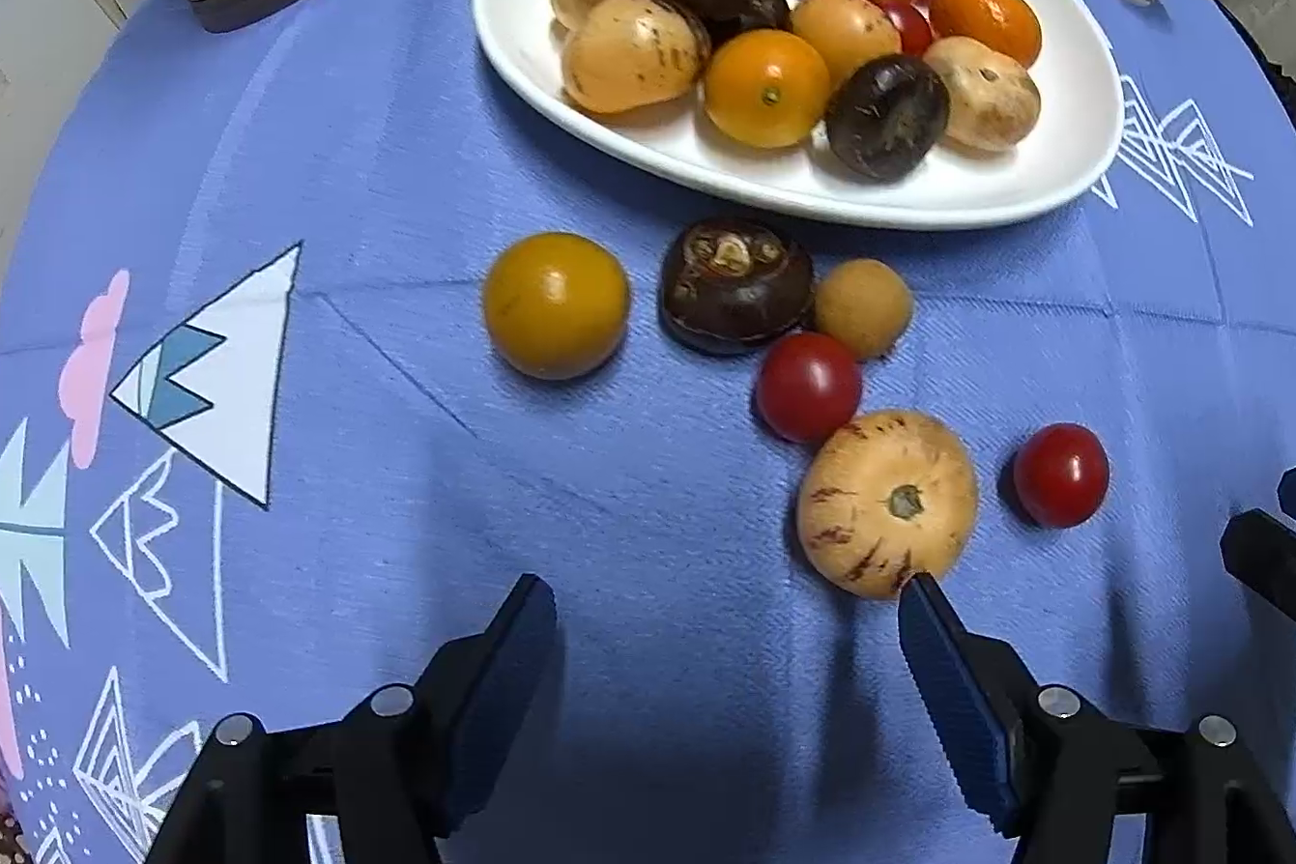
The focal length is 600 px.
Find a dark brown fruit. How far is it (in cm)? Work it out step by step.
Location: (735, 284)
Edges: (662, 283), (813, 296)
Size in pixels = √((813 − 662)² + (296 − 283)²) = 152 px
Real size ≈ 3.9 cm
Distance = focal length × real size / size in pixels = 600 × 3.9 / 152 = 15.4 cm
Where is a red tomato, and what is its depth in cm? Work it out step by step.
Location: (808, 386)
Edges: (791, 442), (827, 333)
Size in pixels = √((827 − 791)² + (442 − 333)²) = 115 px
Real size ≈ 2.9 cm
Distance = focal length × real size / size in pixels = 600 × 2.9 / 115 = 15.1 cm
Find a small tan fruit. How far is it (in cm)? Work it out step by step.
Location: (863, 307)
Edges: (822, 278), (903, 333)
Size in pixels = √((903 − 822)² + (333 − 278)²) = 98 px
Real size ≈ 2.6 cm
Distance = focal length × real size / size in pixels = 600 × 2.6 / 98 = 15.9 cm
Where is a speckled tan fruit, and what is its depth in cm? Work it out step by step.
Location: (886, 502)
Edges: (845, 590), (931, 417)
Size in pixels = √((931 − 845)² + (590 − 417)²) = 193 px
Real size ≈ 4.6 cm
Distance = focal length × real size / size in pixels = 600 × 4.6 / 193 = 14.3 cm
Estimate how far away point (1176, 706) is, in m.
0.154
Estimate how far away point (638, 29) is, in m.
0.134
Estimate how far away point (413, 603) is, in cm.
14.2
